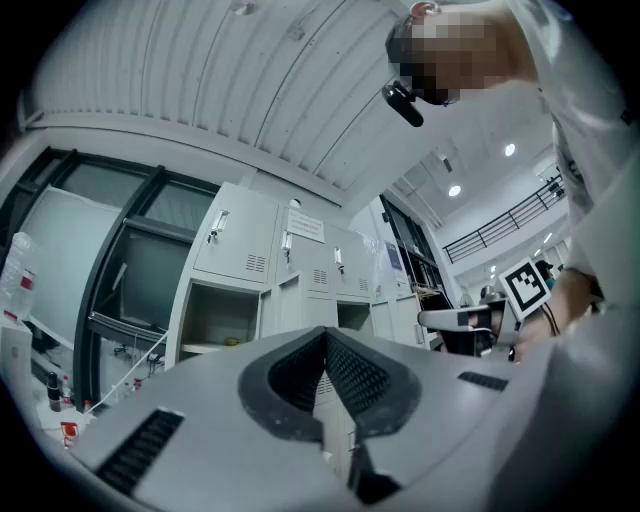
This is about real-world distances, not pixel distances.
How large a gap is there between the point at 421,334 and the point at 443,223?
6758mm

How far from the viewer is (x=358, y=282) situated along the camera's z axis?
0.804m

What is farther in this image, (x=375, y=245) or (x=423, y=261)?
(x=423, y=261)

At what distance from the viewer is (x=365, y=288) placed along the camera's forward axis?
81.7cm

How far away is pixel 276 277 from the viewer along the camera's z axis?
557 millimetres

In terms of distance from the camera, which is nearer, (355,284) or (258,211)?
(258,211)

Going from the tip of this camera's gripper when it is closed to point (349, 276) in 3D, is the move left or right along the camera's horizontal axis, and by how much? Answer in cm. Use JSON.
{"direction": "right", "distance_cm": 13.7}

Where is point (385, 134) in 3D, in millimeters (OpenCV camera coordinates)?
(650, -1237, 1235)

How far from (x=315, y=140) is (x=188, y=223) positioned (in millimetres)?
1468

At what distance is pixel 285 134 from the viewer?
4.051 feet

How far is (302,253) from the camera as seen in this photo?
0.678 metres

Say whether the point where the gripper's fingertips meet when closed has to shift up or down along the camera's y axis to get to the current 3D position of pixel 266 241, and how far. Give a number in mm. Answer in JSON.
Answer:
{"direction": "up", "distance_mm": 108}

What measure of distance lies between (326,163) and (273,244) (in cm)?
140.3

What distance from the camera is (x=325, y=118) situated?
1.119 m

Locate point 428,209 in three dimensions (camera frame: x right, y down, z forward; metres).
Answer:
(3.978, -1.698, 4.830)

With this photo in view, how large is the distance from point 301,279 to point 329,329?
253 mm

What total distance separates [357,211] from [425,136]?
1.146m

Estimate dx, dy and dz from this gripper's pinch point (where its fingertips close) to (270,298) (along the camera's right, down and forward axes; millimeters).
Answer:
(-165, 80, 325)

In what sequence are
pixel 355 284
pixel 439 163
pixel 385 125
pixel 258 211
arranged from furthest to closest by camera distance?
pixel 439 163
pixel 385 125
pixel 355 284
pixel 258 211

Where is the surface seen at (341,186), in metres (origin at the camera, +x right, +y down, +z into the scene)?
(0.252, -0.889, 1.847)

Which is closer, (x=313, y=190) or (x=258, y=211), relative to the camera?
(x=258, y=211)

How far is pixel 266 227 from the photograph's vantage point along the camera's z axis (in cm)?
62.7

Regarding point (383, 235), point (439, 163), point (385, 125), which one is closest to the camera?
point (385, 125)

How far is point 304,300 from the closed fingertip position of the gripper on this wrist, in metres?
0.230

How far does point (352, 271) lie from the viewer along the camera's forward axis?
816mm

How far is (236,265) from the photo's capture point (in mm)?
488

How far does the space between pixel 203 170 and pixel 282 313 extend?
1686 mm
